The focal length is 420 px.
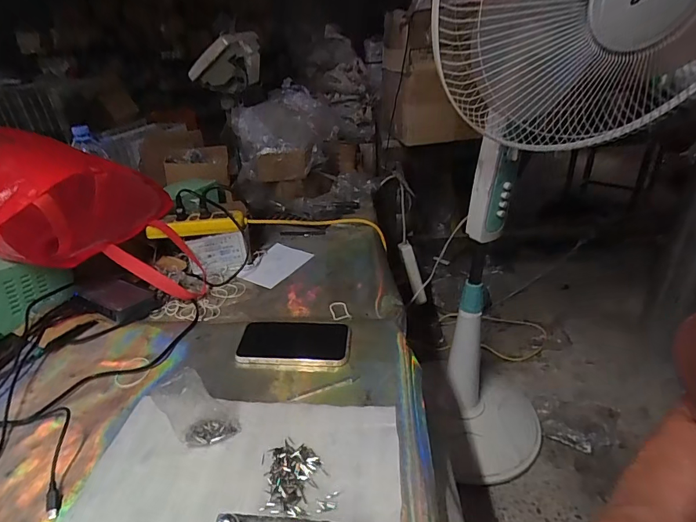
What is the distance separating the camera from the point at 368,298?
0.660 m

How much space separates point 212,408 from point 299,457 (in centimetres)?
10.3

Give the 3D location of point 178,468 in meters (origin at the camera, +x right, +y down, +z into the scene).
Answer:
(-0.170, 0.208, 0.404)

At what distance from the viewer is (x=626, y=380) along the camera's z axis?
1.080m

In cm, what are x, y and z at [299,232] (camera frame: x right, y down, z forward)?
(-10.2, -5.9, 85.3)

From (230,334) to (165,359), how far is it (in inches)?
3.61

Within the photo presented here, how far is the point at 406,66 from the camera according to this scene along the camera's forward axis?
33.05 inches

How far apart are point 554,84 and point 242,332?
19.95 inches

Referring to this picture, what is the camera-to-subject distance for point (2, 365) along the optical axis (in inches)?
20.26

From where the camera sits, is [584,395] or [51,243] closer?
[51,243]

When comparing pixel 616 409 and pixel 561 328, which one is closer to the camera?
pixel 616 409

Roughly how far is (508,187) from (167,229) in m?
0.581

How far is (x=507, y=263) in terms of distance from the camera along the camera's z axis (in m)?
1.564

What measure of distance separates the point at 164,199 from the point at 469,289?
0.618m

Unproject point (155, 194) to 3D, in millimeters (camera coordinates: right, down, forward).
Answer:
(-343, -119, 712)

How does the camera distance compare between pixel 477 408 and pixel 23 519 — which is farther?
pixel 477 408

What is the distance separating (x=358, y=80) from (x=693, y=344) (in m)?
2.739

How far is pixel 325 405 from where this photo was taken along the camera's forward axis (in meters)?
0.463

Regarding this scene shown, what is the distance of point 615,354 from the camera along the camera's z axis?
1150 mm

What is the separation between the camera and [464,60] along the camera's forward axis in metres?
0.496

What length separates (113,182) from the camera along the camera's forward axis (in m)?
0.606

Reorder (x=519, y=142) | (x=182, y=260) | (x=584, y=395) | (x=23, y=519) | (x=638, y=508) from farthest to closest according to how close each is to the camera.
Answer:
(x=584, y=395)
(x=182, y=260)
(x=519, y=142)
(x=23, y=519)
(x=638, y=508)

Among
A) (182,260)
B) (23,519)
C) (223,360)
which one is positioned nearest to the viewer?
(23,519)
